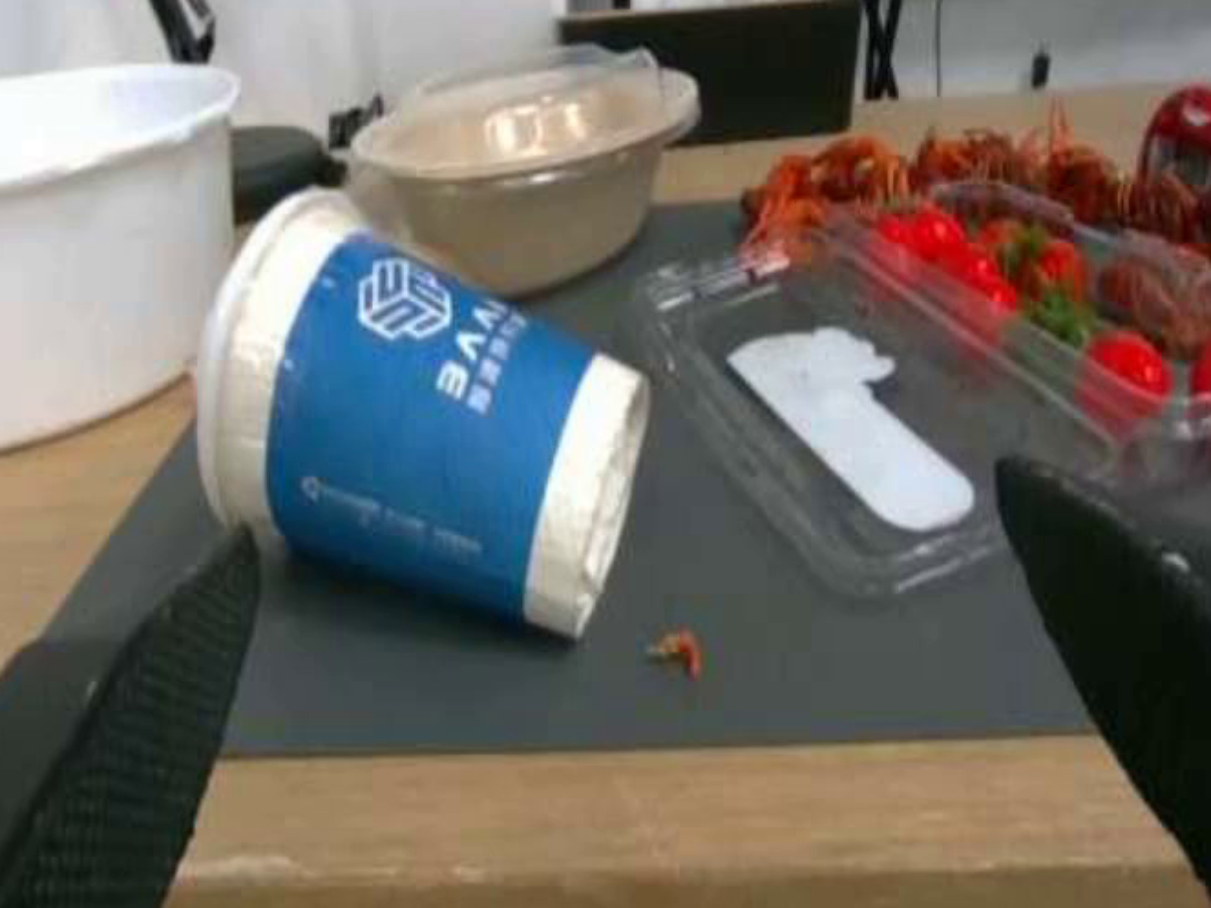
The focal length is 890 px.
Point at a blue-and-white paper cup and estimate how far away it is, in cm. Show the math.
Location: (393, 421)
Opposite edges: (202, 335), (633, 470)
Size in the image = √((633 - 202)² + (470 - 335)²) = 452 px
Actual size ≈ 13.1 cm
Depth = focal length · actual size / size in the image = 890 · 13.1 / 452 = 25.8 cm
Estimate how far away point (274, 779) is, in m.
0.230
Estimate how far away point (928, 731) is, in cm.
22.2
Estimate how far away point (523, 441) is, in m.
0.244
